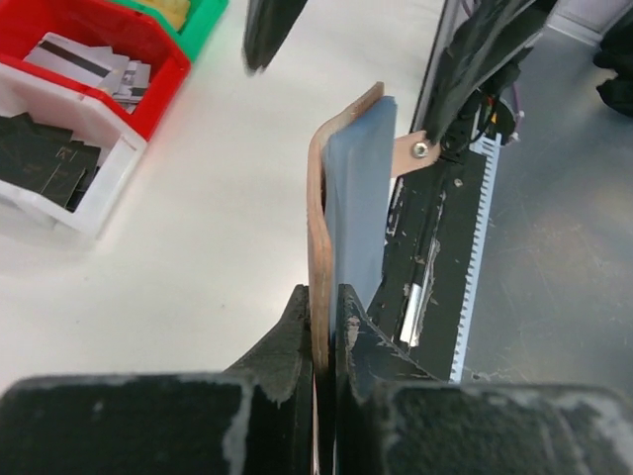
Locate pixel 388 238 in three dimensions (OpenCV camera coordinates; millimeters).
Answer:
(87, 2, 516)

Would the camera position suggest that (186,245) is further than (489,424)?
Yes

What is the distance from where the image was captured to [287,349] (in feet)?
0.295

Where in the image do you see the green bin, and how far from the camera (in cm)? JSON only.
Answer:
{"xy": [203, 25], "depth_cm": 53.9}

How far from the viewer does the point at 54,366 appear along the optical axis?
0.404 m

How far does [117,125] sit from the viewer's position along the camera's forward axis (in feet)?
1.442

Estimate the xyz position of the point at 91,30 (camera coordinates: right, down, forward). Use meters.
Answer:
(-0.260, -0.239, 0.501)

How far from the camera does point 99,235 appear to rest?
0.454m

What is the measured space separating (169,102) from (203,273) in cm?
20.5

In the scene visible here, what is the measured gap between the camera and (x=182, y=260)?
46.1 cm

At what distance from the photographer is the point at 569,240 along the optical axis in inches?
22.30

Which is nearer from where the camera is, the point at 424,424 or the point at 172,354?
the point at 424,424

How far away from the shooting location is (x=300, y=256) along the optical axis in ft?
1.602

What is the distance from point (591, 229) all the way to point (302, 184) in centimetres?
41.1

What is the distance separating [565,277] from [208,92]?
516 millimetres

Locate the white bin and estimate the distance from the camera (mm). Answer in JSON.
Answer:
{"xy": [104, 213], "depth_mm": 435}

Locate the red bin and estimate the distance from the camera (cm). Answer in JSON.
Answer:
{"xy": [158, 99], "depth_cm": 48.5}

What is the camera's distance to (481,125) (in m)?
0.607

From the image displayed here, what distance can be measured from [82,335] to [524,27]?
1.430 feet

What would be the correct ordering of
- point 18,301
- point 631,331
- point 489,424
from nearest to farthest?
point 489,424 → point 18,301 → point 631,331
